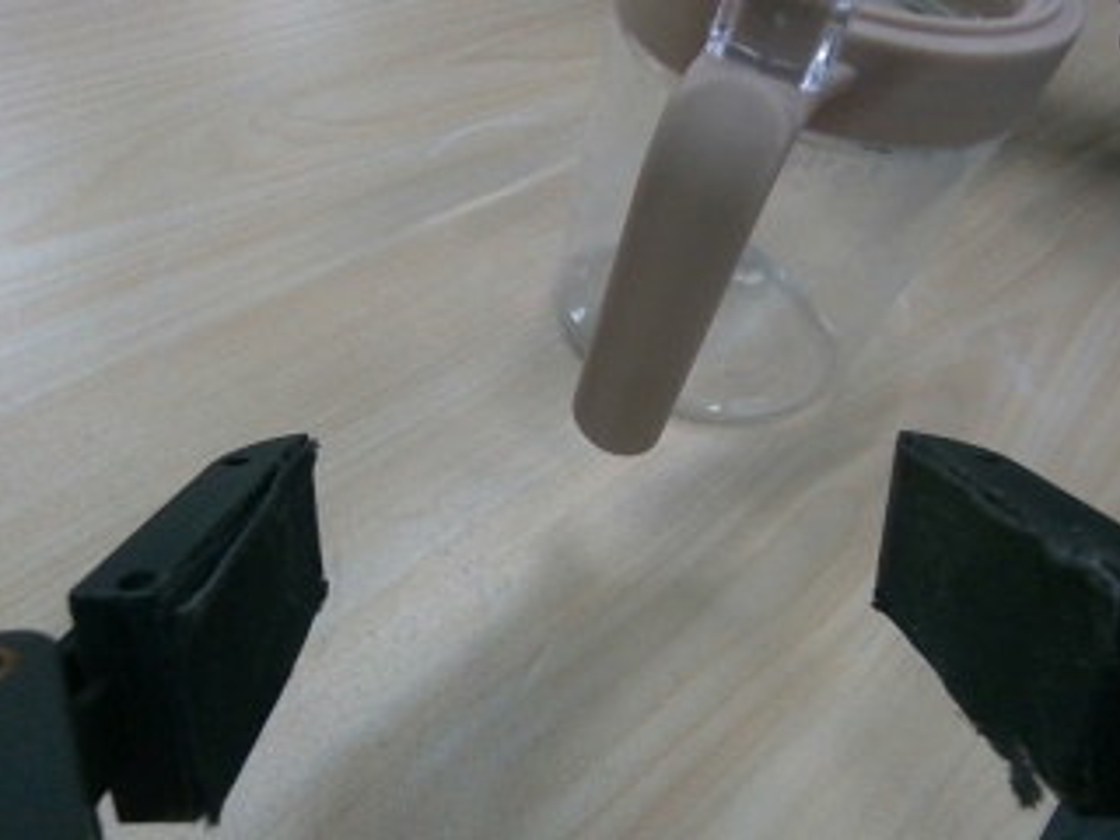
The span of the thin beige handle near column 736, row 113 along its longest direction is 3 inches.
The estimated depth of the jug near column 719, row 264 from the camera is 4 inches.
